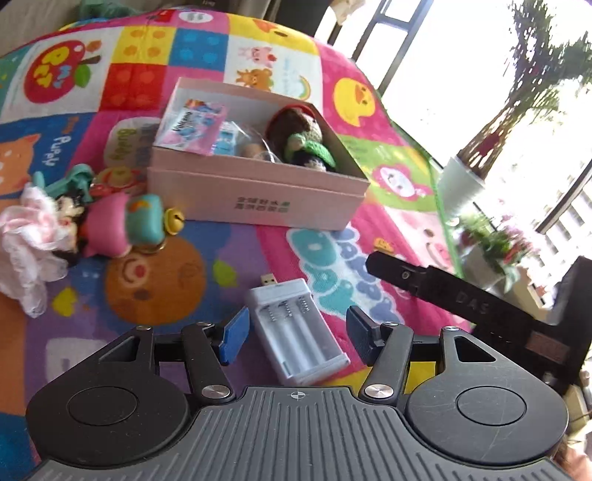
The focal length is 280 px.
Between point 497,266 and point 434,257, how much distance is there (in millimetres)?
1280

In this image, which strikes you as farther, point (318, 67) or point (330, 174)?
point (318, 67)

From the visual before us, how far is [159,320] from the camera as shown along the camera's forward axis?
0.164 meters

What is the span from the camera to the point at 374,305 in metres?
0.246

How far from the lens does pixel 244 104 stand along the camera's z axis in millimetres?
337

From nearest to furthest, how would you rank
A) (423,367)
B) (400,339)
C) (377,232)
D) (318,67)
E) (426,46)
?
(400,339) → (423,367) → (377,232) → (318,67) → (426,46)

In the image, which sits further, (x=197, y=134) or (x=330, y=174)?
(x=330, y=174)

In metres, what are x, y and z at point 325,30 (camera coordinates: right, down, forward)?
(0.380, -2.888, 2.885)

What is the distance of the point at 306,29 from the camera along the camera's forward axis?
860 millimetres

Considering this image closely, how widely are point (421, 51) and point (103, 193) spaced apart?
281.4cm

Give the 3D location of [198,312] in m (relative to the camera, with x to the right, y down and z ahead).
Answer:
(-0.069, 0.047, 0.180)

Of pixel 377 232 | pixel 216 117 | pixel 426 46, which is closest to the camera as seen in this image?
pixel 216 117

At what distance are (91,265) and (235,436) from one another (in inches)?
7.30

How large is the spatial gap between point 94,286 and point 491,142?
68.69 inches

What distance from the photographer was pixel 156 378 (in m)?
0.061

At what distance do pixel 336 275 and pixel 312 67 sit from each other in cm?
44.5

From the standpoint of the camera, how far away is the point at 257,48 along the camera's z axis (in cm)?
42.1

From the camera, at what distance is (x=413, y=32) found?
6.142 ft

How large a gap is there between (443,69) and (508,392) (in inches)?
104.95

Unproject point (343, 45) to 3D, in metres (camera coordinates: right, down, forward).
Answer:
(0.586, -2.479, 2.752)

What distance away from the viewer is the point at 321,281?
9.54 inches

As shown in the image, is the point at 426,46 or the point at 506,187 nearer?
the point at 506,187

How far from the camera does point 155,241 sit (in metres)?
0.179
